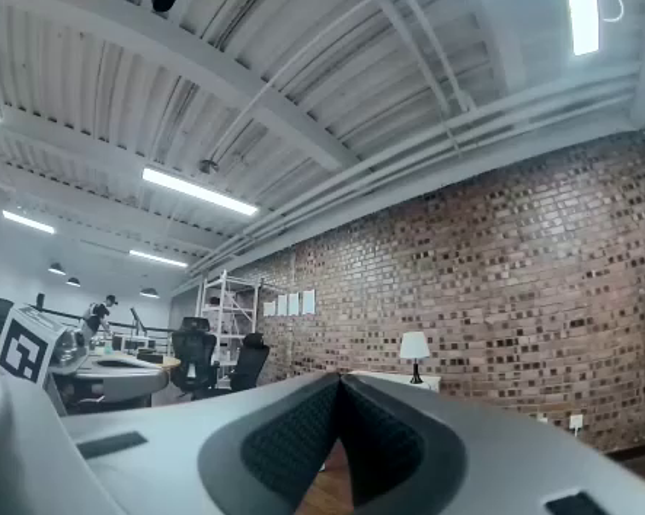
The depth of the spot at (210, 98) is 150 centimetres.
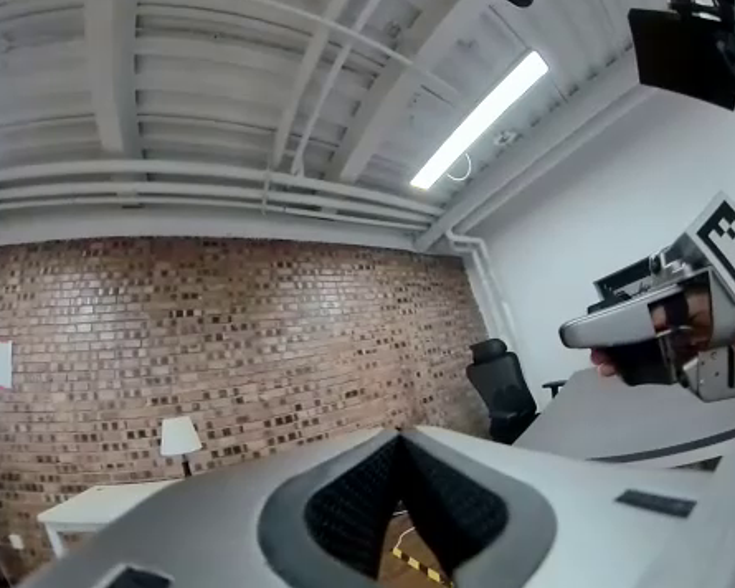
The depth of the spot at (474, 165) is 229 centimetres.
